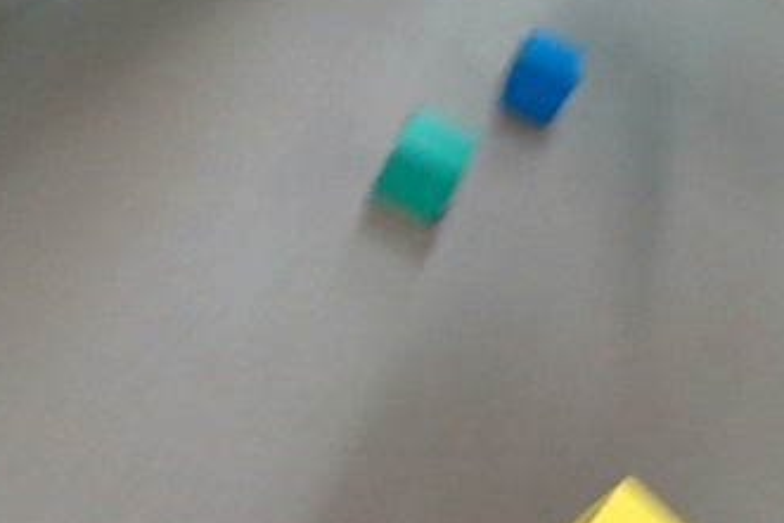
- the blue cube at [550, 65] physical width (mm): 51
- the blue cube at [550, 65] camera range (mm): 748
